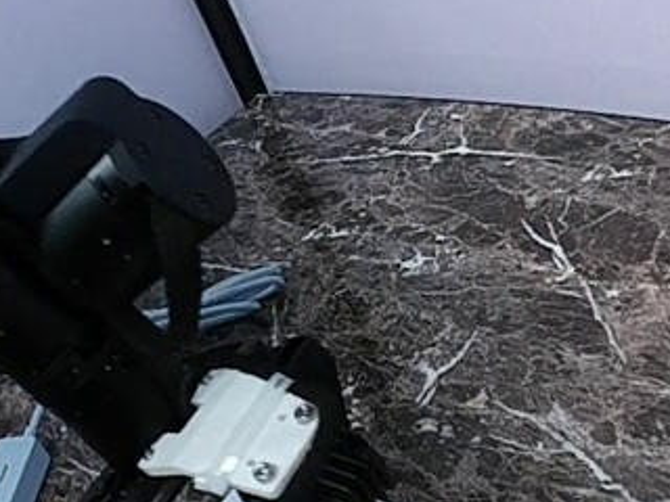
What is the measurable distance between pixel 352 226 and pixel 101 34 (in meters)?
0.421

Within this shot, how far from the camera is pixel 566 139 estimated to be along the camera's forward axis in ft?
2.087

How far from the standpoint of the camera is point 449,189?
62.9 cm

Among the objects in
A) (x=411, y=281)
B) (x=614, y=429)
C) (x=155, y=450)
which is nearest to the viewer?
(x=155, y=450)

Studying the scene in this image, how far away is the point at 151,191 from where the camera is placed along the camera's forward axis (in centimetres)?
21.9

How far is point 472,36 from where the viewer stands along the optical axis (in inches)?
28.36

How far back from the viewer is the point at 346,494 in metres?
0.226

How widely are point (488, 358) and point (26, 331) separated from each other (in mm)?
309

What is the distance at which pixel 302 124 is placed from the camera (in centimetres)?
82.6

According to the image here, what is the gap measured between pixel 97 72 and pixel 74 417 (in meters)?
0.646

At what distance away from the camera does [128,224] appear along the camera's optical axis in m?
0.227

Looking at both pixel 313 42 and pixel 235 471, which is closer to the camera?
pixel 235 471

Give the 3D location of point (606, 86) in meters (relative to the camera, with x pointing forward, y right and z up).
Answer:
(0.656, 0.266, 0.158)

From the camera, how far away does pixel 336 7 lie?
0.807 m

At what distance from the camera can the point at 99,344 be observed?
26.6 cm

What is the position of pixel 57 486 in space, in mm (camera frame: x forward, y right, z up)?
(483, -202, -175)

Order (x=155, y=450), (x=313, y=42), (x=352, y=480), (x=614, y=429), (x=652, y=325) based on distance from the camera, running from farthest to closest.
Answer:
(x=313, y=42) → (x=652, y=325) → (x=614, y=429) → (x=155, y=450) → (x=352, y=480)

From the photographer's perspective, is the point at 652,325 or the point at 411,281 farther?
the point at 411,281

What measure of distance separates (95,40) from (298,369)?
64.8 cm

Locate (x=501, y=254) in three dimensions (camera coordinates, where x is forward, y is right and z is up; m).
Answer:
(0.542, 0.128, -0.002)

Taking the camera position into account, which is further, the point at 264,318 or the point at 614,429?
the point at 264,318

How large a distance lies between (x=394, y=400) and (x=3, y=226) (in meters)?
0.297

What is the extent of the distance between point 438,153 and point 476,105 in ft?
0.301
